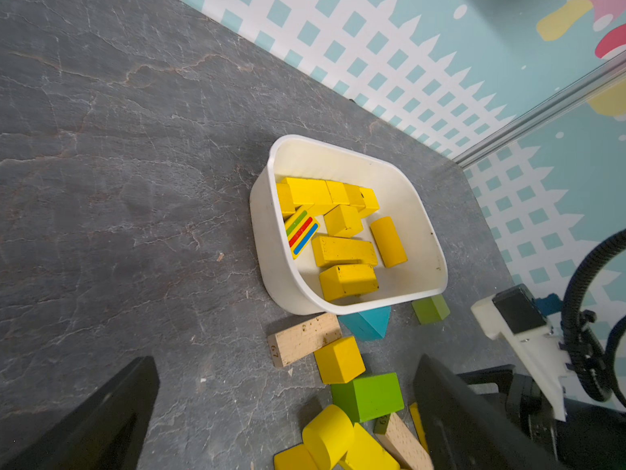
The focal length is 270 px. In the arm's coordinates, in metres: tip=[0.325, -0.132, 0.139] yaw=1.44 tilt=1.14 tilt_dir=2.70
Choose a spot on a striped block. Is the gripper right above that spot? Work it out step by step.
Striped block: at (300, 232)
Where the gripper would land: (180, 389)
Error right in the picture ≈ 0.082 m
Error up in the picture ≈ 0.126 m
Picture right, in the arm's axes = (cos(yaw), sin(yaw)) = (cos(1.44), sin(1.44)) = (0.130, 0.991)
Picture up, in the arm's axes = (-sin(yaw), cos(yaw)) = (-0.991, 0.130)
Move = error right * picture right + error up * picture up = 0.082 * (0.130, 0.991) + 0.126 * (-0.991, 0.130) = (-0.114, 0.098) m
Target = tip + move = (0.325, -0.132) + (-0.114, 0.098) = (0.211, -0.034) m
Distance to move = sqrt((-0.114)^2 + 0.098^2) = 0.150 m
Lined up (within 0.02 m)? 0.150 >= 0.02, so no
